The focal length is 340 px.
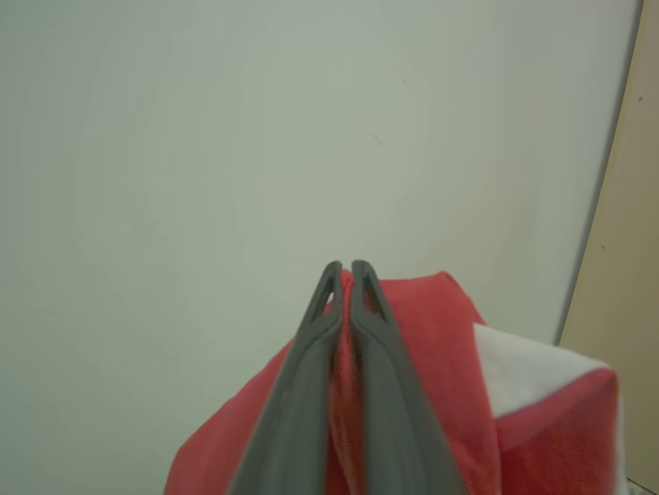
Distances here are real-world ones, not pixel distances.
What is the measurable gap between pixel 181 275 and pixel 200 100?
0.206 meters

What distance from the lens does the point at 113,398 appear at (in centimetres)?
40.1

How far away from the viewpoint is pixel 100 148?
0.356 meters

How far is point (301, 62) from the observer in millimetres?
399

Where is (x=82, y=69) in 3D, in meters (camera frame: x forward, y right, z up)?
(0.328, -0.240, 0.173)

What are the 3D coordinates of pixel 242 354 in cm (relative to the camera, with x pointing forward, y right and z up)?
(47.1, -12.1, -15.2)

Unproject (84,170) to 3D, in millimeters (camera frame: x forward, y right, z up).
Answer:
(356, -256, 81)

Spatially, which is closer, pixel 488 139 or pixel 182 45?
pixel 182 45

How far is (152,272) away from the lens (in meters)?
0.408

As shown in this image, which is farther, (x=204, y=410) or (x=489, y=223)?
(x=489, y=223)

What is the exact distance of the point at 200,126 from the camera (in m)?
0.374

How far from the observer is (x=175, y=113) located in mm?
365

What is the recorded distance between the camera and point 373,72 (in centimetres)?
43.9

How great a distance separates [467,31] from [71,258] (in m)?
0.599

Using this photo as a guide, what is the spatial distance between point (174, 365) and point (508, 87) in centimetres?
66.2

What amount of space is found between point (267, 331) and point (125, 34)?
37.4 centimetres

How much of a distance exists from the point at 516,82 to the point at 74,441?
815 mm

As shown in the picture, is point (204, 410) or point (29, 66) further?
point (204, 410)

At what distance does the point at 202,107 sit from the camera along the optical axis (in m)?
0.371

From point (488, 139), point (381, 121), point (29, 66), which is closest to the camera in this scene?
point (29, 66)

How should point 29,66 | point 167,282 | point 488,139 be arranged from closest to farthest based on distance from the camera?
1. point 29,66
2. point 167,282
3. point 488,139

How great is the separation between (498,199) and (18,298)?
2.261 ft

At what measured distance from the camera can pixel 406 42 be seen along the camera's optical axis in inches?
17.71
